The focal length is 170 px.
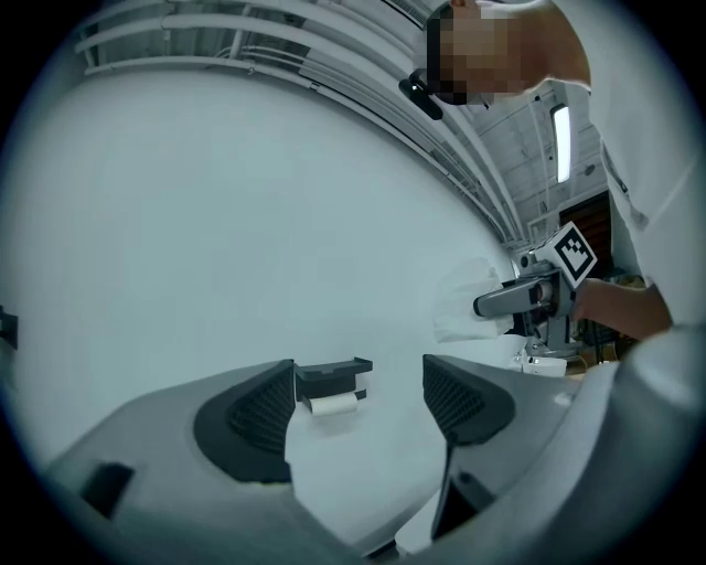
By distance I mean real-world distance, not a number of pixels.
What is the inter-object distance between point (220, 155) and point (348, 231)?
51.5 centimetres

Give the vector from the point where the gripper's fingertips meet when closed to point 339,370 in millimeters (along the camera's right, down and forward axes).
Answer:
(-43, 142, 232)

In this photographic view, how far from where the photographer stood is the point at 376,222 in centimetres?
67.8

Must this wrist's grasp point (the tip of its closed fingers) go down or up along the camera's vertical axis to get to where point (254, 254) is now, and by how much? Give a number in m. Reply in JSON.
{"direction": "up", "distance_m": 0.124}

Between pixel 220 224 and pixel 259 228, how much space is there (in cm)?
10.6

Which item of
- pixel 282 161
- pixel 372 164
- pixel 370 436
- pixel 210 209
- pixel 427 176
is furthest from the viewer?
pixel 427 176

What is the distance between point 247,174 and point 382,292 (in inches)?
23.56

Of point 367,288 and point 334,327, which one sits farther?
point 367,288

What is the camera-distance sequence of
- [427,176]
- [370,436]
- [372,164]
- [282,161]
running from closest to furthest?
[370,436]
[282,161]
[372,164]
[427,176]

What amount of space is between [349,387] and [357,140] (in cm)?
119.9

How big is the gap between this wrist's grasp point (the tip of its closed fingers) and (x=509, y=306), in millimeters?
179

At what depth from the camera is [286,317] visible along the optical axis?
0.393 m

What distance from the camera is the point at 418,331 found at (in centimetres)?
65.3

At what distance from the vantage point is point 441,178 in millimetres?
1479

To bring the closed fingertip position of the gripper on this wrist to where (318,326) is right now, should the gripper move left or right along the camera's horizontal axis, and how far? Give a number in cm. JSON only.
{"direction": "left", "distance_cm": 10.7}

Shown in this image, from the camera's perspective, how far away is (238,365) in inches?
11.96

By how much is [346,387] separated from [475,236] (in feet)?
6.527

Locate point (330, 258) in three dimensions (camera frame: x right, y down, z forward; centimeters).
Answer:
(-7.6, -7.2, 50.7)

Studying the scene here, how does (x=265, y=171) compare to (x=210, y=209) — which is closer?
(x=210, y=209)

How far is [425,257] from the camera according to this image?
82.6 centimetres

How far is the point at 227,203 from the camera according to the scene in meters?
0.367

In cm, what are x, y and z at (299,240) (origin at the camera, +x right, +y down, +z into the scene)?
(-16.2, -12.3, 46.5)

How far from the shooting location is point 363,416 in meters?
0.429

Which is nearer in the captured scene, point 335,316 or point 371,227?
point 335,316

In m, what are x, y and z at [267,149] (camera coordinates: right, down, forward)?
(-0.319, -0.484, 0.471)

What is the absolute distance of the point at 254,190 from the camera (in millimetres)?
417

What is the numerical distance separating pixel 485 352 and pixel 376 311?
1156 mm
